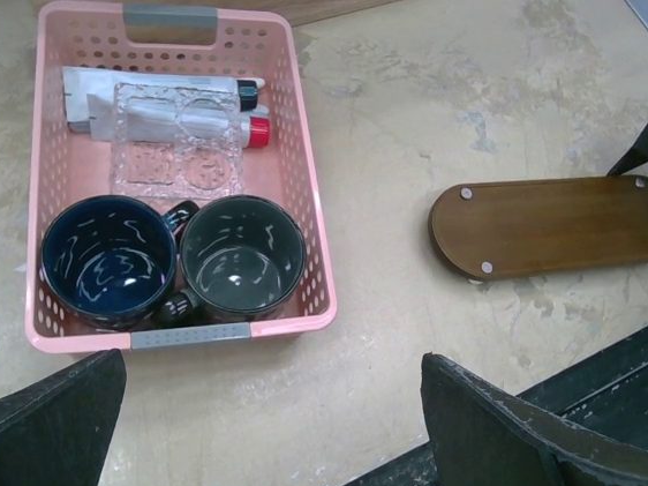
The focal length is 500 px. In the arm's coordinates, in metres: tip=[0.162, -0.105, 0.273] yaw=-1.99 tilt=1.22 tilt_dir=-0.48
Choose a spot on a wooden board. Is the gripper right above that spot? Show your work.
Wooden board: at (521, 227)
Where the gripper would land: (225, 434)
Error right in the image ≈ 0.278 m
Error up in the image ≈ 0.197 m
Image right, in the arm's axes = (cos(yaw), sin(yaw)) = (cos(-1.99), sin(-1.99)) = (-0.407, -0.913)
Image up, in the arm's axes = (-sin(yaw), cos(yaw)) = (0.913, -0.407)
Move = error right × image right + error up × image up = 0.278 × (-0.407, -0.913) + 0.197 × (0.913, -0.407) = (0.067, -0.334) m
Goal = tip + move = (0.162, -0.105) + (0.067, -0.334) = (0.229, -0.439) m
Distance to move = √(0.067² + (-0.334)²) = 0.341 m
Lined up (within 0.02 m)? 0.341 ≥ 0.02, so no
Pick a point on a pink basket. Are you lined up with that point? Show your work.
Pink basket: at (80, 25)
Where the gripper would land: (225, 434)
Error right in the image ≈ -0.145 m
Error up in the image ≈ 0.322 m
Image right, in the arm's axes = (cos(yaw), sin(yaw)) = (cos(-1.99), sin(-1.99)) = (-0.407, -0.913)
Image up, in the arm's axes = (-sin(yaw), cos(yaw)) = (0.913, -0.407)
Move = error right × image right + error up × image up = -0.145 × (-0.407, -0.913) + 0.322 × (0.913, -0.407) = (0.353, 0.001) m
Goal = tip + move = (0.162, -0.105) + (0.353, 0.001) = (0.515, -0.104) m
Distance to move = √(0.353² + 0.001²) = 0.353 m
Lined up (within 0.02 m)? 0.353 ≥ 0.02, so no
